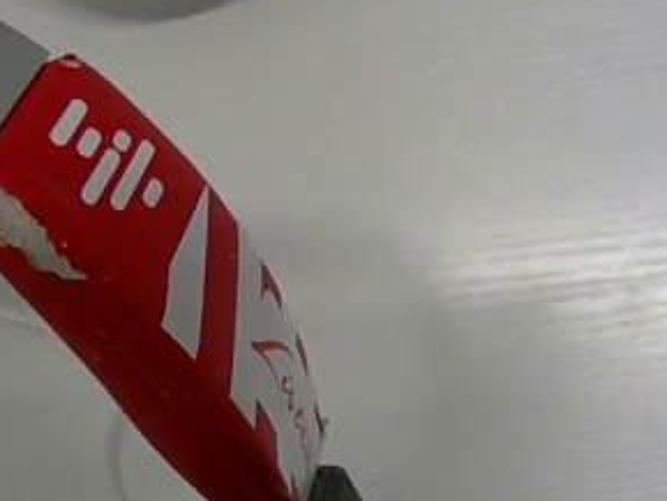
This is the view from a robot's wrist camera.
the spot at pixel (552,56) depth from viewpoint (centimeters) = 33.6
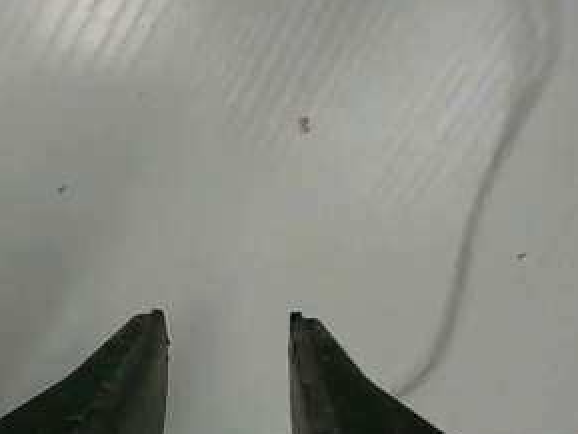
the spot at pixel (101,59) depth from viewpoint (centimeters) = 20.7
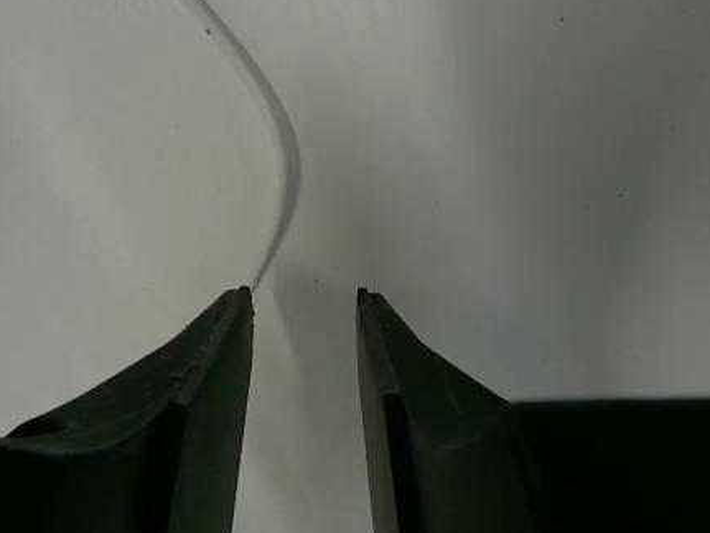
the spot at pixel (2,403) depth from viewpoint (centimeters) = 20.5
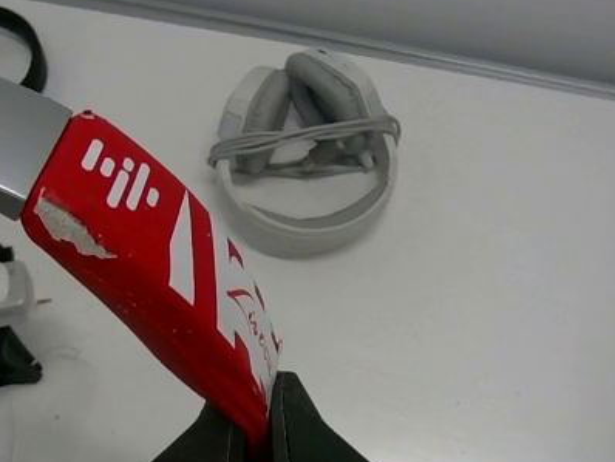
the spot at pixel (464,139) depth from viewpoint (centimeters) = 67.1
